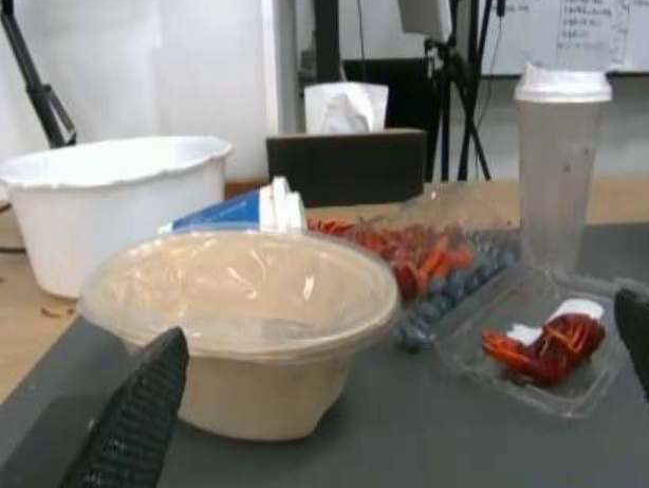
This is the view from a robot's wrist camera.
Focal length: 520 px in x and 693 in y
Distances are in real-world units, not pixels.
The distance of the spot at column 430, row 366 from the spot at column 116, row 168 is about 45 cm.
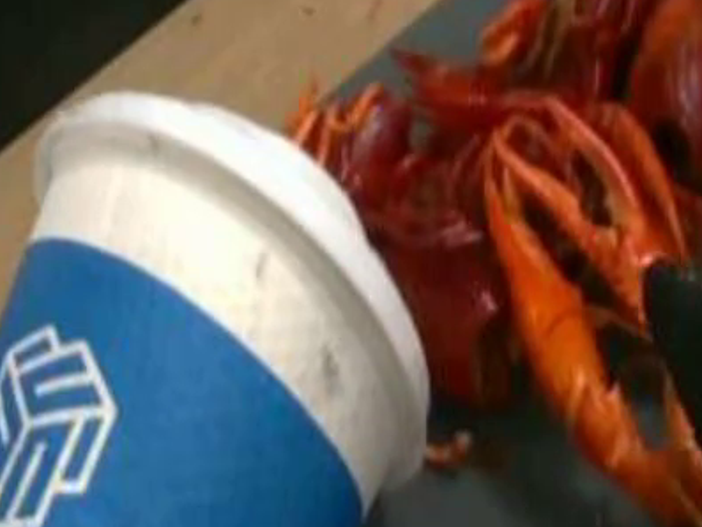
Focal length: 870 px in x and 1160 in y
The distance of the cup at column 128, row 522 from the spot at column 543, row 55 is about 17 cm.
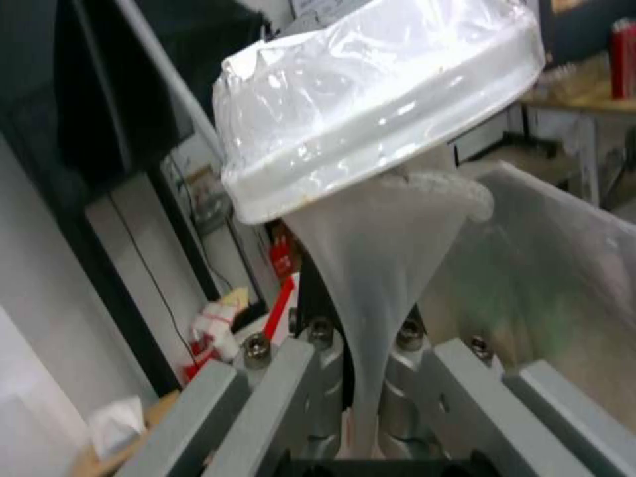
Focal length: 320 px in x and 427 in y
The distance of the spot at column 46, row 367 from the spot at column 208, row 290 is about 72 cm.
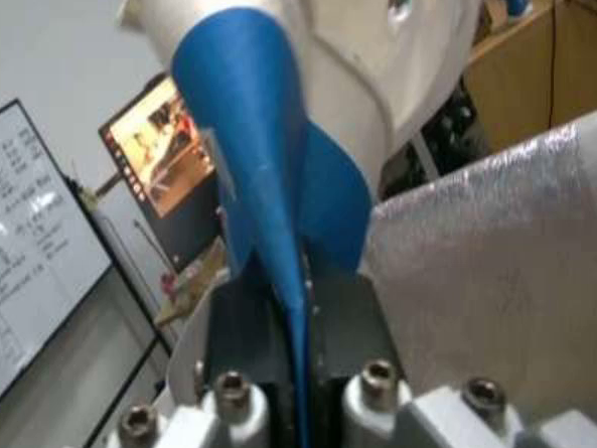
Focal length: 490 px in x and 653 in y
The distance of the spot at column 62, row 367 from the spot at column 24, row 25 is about 160 cm.
